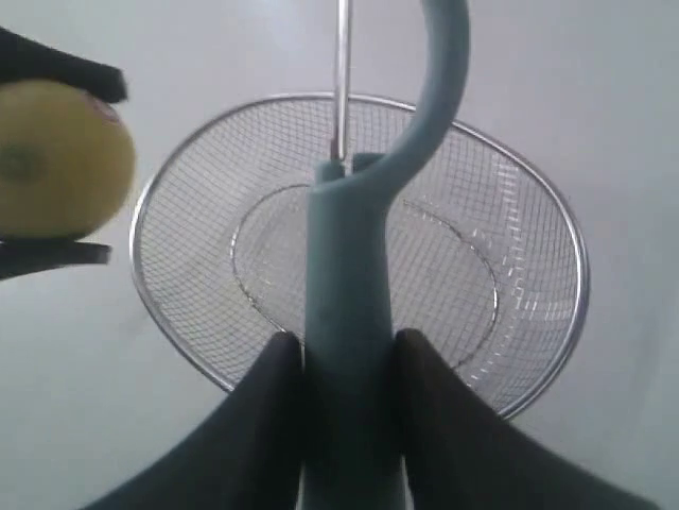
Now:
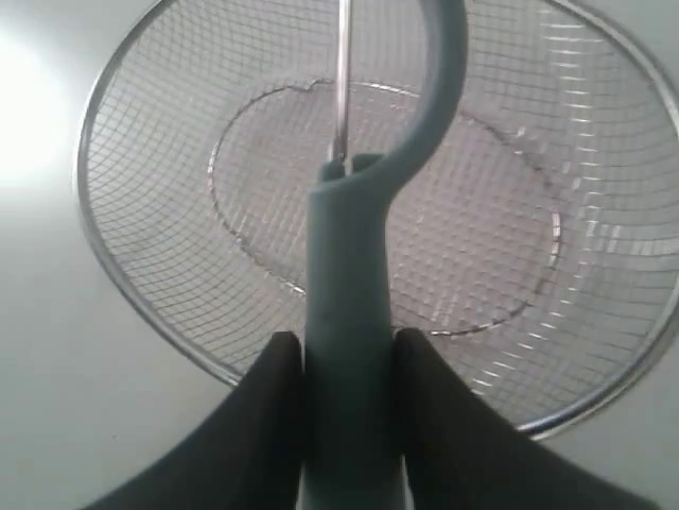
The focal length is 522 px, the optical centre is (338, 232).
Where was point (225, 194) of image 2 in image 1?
[242, 263]
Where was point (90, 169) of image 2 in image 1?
[143, 234]
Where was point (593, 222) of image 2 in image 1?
[519, 299]
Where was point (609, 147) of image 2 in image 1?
[531, 248]
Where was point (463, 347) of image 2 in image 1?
hidden
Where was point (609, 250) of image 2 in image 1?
[529, 318]
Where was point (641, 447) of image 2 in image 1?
hidden
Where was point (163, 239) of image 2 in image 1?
[191, 294]
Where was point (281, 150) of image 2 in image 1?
[292, 231]
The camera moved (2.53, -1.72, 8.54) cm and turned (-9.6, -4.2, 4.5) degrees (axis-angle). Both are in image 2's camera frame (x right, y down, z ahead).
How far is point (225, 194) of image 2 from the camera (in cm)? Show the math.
Match in image 1: (242, 263)
Lens distortion: small
Corrected for the turn = (242, 263) rotated by (9.6, 4.2, -4.5) degrees = (280, 181)
Shift in x = 280 - 225 = 55 px
Pixels from centre = 280 - 338 = -58 px
Depth = (focal length · move right - pixels from centre · move ahead) / shift = (522 · 2.53 - (-58) · 8.54) / 55 = (1320.66 - (-495.32)) / 55 = 1815.98 / 55 = 33.0 cm
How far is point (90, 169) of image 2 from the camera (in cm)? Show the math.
Match in image 1: (143, 234)
Lens distortion: small
Corrected for the turn = (143, 234) rotated by (9.6, 4.2, -4.5) degrees = (181, 161)
Shift in x = 181 - 90 = 91 px
Pixels from centre = 181 - 338 = -157 px
Depth = (focal length · move right - pixels from centre · move ahead) / shift = (522 · 2.53 - (-157) · 8.54) / 91 = (1320.66 - (-1340.78)) / 91 = 2661.44 / 91 = 29.2 cm
